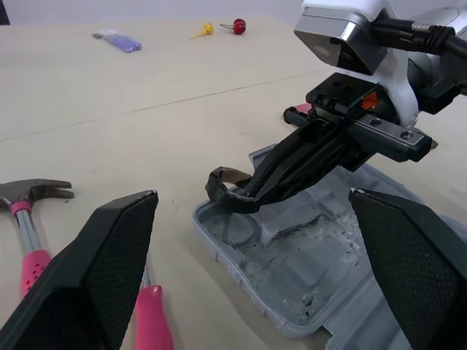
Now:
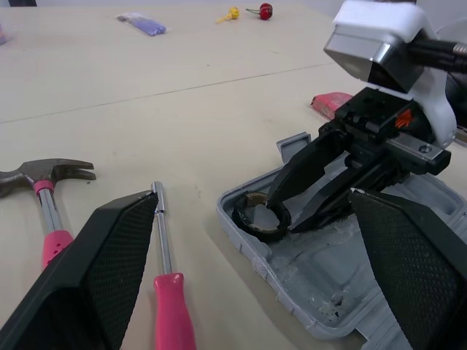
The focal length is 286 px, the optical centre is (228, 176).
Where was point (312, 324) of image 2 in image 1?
[282, 324]
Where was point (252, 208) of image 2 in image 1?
[227, 217]
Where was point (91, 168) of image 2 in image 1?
[69, 186]
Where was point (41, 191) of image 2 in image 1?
[18, 212]
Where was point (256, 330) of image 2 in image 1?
[232, 334]
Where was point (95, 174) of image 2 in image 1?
[73, 193]
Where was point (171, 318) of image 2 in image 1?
[149, 327]
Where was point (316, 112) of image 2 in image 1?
[287, 123]
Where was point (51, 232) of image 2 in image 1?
[30, 253]
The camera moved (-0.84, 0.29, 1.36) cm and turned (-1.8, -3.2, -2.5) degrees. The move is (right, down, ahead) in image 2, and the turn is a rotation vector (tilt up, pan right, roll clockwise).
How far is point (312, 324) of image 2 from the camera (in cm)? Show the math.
Match in image 1: (282, 324)
Lens distortion: small
Without the rotation = (282, 324) rotated by (1.8, 3.2, 2.5) degrees = (291, 317)
Parallax in x = 291 − 312 = -21 px
Pixels from centre = 291 − 228 = 63 px
Depth = (focal length × move right − pixels from centre × move ahead) ÷ parallax = (286 × (-0.84) − 63 × 1.36) ÷ (-21) = (-240.24 − 85.68) ÷ (-21) = -325.92 ÷ (-21) = 15.5 cm
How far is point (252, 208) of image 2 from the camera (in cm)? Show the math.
Match in image 1: (227, 217)
Lens distortion: small
Without the rotation = (227, 217) rotated by (1.8, 3.2, 2.5) degrees = (241, 208)
Parallax in x = 241 − 252 = -11 px
Pixels from centre = 241 − 228 = 13 px
Depth = (focal length × move right − pixels from centre × move ahead) ÷ parallax = (286 × (-0.84) − 13 × 1.36) ÷ (-11) = (-240.24 − 17.68) ÷ (-11) = -257.92 ÷ (-11) = 23.4 cm
